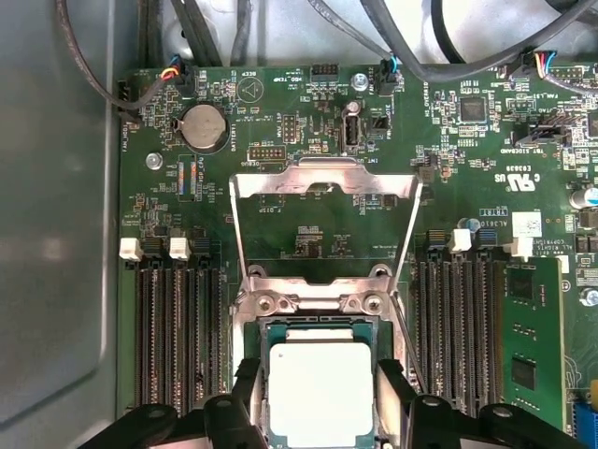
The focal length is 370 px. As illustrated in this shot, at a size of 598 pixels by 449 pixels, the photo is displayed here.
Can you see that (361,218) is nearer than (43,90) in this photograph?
No

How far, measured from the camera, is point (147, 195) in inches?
6.64

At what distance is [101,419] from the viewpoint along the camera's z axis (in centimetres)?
15.5

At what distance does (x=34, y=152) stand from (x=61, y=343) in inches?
2.64

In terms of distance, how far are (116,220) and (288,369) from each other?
101 mm

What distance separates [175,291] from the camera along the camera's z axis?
16.3cm

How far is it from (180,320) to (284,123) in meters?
0.099

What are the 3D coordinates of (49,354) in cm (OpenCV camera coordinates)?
(-8.5, 4.3, 12.5)

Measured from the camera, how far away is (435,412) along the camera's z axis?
0.098m

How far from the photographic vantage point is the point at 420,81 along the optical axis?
0.170 m

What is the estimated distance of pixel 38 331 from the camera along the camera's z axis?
12.0 cm

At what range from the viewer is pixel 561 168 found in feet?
0.547

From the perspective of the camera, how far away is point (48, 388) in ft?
0.408

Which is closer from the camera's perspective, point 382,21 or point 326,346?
point 382,21

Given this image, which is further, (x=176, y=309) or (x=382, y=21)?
(x=176, y=309)

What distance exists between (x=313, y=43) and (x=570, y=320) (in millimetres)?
177

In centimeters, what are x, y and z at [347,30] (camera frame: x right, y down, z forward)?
(2.5, -9.9, 18.5)

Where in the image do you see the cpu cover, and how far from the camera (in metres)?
[322,179], 0.162 metres
